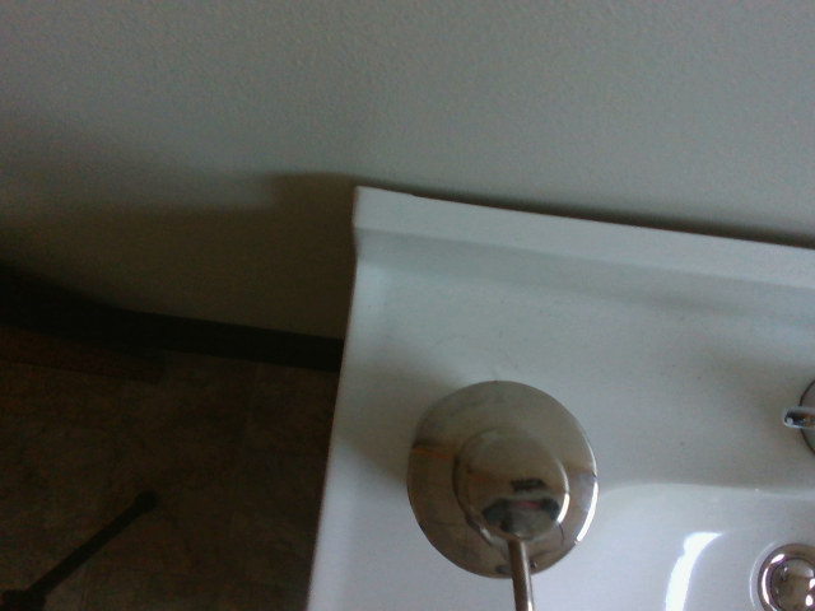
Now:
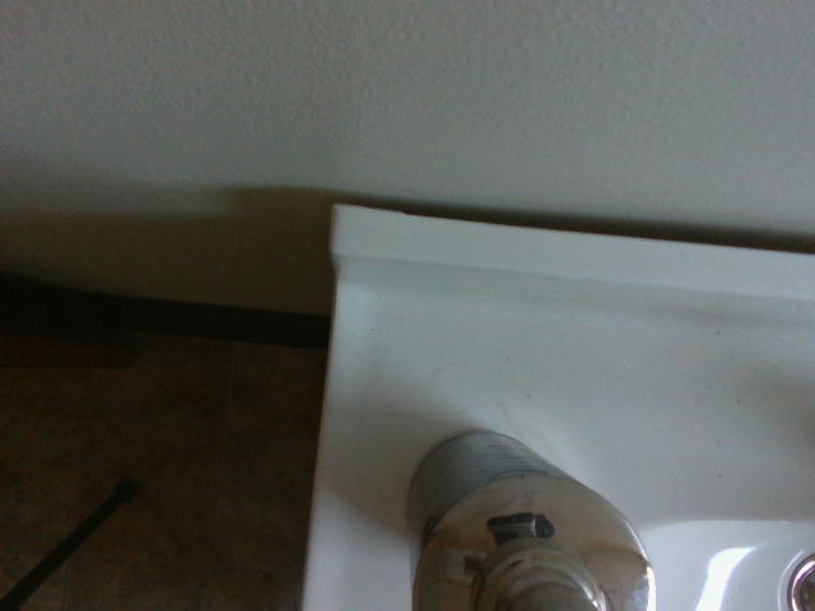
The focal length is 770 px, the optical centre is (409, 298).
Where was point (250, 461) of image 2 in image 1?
[266, 478]
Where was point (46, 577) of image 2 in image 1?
[68, 572]
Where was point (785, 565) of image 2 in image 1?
[754, 556]
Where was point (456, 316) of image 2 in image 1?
[456, 293]
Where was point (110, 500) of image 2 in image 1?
[131, 508]
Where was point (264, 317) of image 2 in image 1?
[287, 340]
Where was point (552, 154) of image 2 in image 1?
[529, 137]
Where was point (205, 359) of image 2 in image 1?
[229, 378]
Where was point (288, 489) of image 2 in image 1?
[301, 507]
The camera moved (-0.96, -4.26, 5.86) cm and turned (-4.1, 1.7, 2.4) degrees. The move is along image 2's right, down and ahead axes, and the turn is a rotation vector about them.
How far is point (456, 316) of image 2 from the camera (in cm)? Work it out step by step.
Same point in image 1: (456, 293)
Lens distortion: small
Corrected for the turn = (456, 293) rotated by (4.1, -1.7, -2.4) degrees = (432, 236)
Parallax in y = 236 - 316 = -80 px
Pixels from centre = 236 - 298 = -62 px
Depth = (focal length × move down - pixels from centre × move ahead) / parallax = (770 × (-4.26) - (-62) × 5.86) / (-80) = (-3280.2 - (-363.32)) / (-80) = -2916.88 / (-80) = 36.5 cm
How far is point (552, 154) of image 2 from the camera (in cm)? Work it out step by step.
Same point in image 1: (529, 137)
Lens distortion: small
Corrected for the turn = (529, 137) rotated by (4.1, -1.7, -2.4) degrees = (500, 75)
Parallax in y = 75 - 154 = -79 px
Pixels from centre = 75 - 298 = -223 px
Depth = (focal length × move down - pixels from centre × move ahead) / parallax = (770 × (-4.26) - (-223) × 5.86) / (-79) = (-3280.2 - (-1306.78)) / (-79) = -1973.42 / (-79) = 25.0 cm
